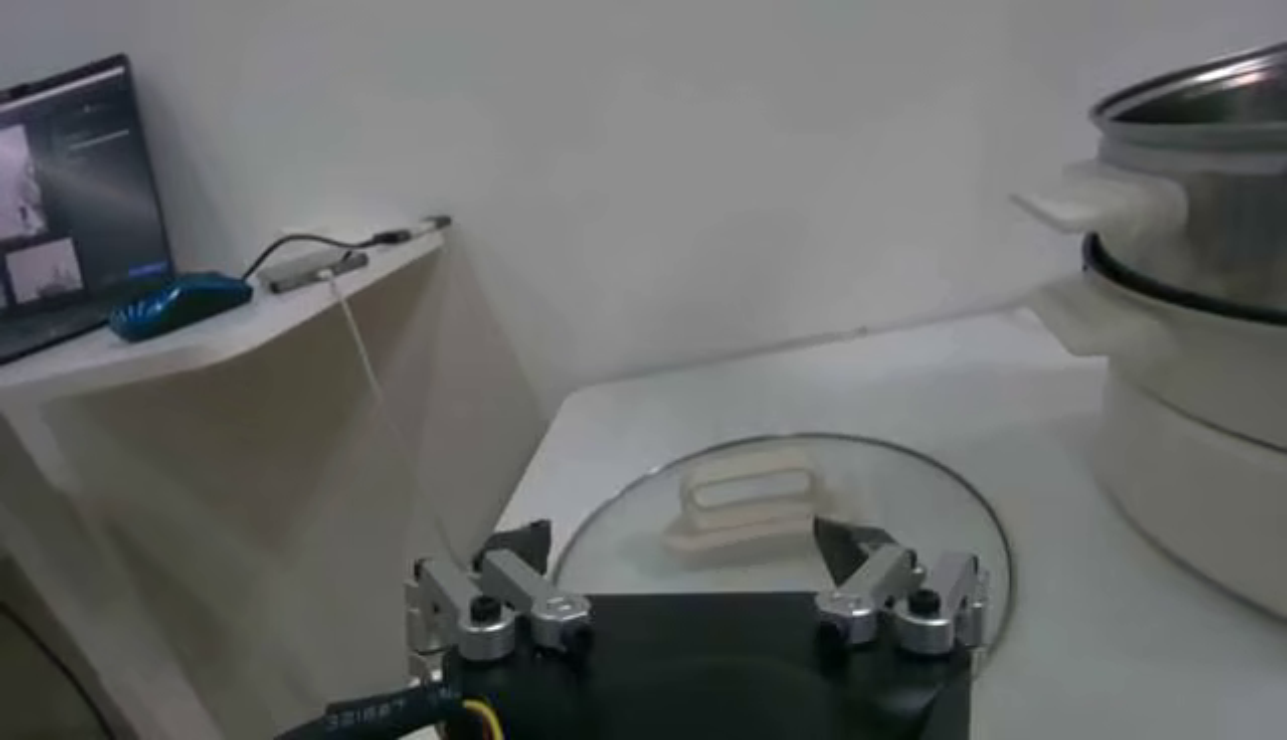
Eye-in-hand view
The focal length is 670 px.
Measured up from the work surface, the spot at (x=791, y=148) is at 200 millimetres.
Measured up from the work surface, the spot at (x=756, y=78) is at 271 millimetres.
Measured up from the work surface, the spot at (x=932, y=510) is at 0 millimetres.
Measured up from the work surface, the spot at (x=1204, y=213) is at 183 millimetres.
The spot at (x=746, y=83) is 269 millimetres above the work surface.
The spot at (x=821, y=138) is 203 millimetres above the work surface.
